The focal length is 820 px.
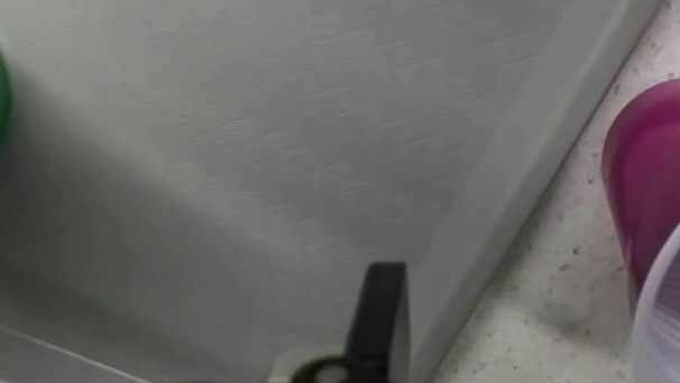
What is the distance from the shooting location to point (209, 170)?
0.937 ft

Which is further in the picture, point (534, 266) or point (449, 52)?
point (534, 266)

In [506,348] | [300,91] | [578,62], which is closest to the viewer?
[578,62]

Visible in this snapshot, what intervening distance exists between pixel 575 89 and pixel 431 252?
0.258 ft

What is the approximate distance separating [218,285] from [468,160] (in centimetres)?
10.0

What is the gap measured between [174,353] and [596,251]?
0.523 ft

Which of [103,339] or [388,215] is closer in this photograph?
[388,215]

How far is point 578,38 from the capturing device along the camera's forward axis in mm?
252

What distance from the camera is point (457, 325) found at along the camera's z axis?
0.927ft

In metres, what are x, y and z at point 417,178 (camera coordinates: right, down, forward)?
(0.027, -0.005, 0.281)

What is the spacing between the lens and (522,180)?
0.858ft

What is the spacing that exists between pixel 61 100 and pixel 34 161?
0.02m

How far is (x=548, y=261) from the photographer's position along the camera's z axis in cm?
29.1

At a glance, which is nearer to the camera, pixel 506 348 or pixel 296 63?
pixel 296 63

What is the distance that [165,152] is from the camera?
11.20 inches

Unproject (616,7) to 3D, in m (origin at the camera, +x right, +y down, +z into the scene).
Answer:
(0.084, -0.057, 0.241)

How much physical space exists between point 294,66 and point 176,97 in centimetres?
3.9

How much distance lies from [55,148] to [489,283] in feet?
0.49

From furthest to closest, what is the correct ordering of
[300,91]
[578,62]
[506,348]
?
[506,348] → [300,91] → [578,62]

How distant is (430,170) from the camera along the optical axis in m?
0.28

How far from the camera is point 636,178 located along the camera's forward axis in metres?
0.22

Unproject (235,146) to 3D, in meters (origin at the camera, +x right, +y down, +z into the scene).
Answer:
(-0.034, -0.015, 0.281)

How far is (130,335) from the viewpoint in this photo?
313 mm
